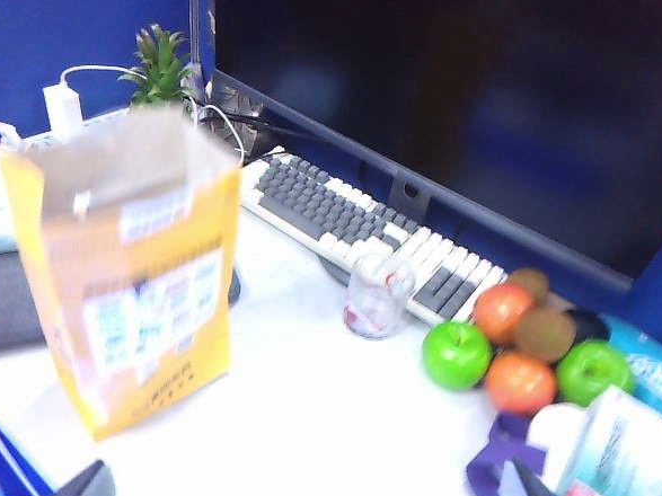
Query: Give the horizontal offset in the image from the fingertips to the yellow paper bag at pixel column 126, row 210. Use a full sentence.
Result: Laterally, the yellow paper bag at pixel column 126, row 210 lies away from the gripper tips by 0.147 m left.
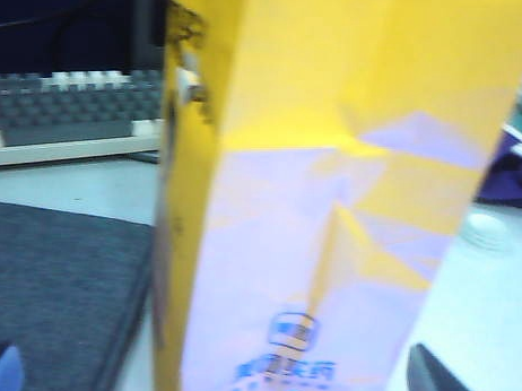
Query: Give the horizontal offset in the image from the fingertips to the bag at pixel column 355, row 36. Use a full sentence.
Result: Laterally, the bag at pixel column 355, row 36 lies away from the gripper tips by 0.037 m right.
